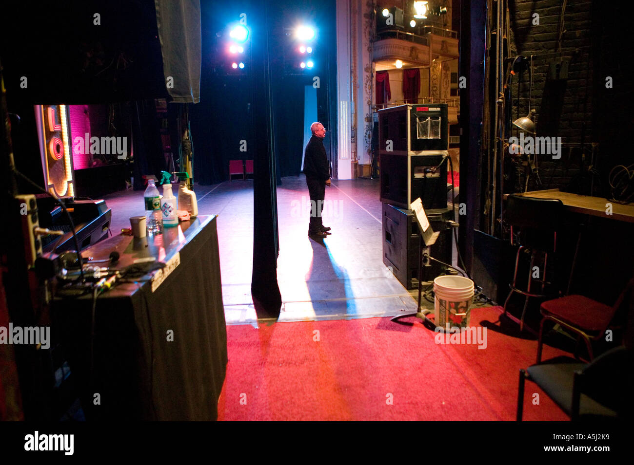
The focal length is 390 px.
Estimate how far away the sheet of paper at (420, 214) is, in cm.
329.3
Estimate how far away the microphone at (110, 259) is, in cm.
166.9
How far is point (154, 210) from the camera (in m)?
2.35
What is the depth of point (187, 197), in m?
2.68
